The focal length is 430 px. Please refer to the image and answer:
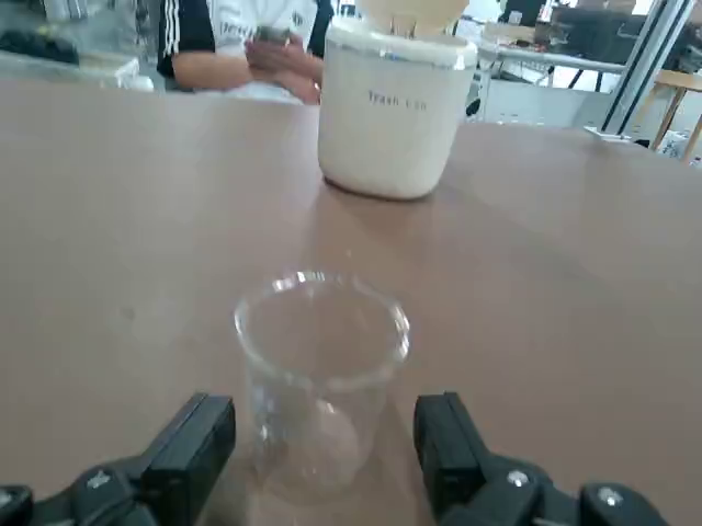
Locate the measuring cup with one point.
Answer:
(321, 384)

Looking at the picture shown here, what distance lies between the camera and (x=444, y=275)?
0.307 metres

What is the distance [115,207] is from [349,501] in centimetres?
27.7

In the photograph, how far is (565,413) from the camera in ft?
0.708

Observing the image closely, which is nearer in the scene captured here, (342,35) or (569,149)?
(342,35)

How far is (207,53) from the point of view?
106.6cm

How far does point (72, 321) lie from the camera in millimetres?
222

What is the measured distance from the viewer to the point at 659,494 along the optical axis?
18.5 cm

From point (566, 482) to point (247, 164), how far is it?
1.213 ft

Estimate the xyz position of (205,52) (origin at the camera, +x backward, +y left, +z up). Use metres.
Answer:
(-1.079, 0.381, 0.553)

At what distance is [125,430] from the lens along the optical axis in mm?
176

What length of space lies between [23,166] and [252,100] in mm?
339

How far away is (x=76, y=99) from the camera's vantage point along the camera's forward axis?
52.1 cm

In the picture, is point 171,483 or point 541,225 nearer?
point 171,483

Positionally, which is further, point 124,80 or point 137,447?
point 124,80

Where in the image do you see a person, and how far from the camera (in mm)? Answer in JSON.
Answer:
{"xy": [253, 43], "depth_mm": 975}

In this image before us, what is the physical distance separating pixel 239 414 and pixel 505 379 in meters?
0.139

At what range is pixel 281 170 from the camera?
42.6cm

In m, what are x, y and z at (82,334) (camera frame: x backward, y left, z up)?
(-0.215, 0.139, -0.034)
